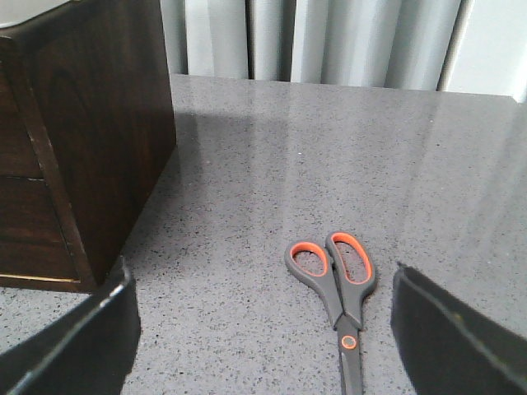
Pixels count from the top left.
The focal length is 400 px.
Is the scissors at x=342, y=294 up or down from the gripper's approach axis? down
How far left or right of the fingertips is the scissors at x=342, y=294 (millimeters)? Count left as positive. -64
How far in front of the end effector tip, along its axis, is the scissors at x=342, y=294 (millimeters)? 179
